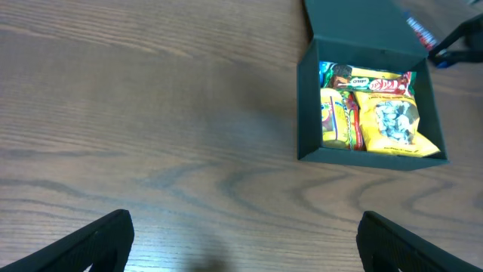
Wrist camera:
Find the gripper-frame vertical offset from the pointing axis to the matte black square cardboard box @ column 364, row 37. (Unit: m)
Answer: Up by 0.04 meters
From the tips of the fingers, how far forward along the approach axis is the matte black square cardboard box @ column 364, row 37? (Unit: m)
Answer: 0.38 meters
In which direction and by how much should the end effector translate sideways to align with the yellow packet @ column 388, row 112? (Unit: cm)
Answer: Right by 23 centimeters
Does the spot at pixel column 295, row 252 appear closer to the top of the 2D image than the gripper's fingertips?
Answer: No
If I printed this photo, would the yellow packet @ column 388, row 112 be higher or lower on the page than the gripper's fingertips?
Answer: Higher
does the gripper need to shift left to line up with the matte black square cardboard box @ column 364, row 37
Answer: No
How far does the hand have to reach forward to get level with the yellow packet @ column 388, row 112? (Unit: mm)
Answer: 287 millimeters
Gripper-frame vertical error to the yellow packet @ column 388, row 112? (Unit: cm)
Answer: Down by 6 centimeters
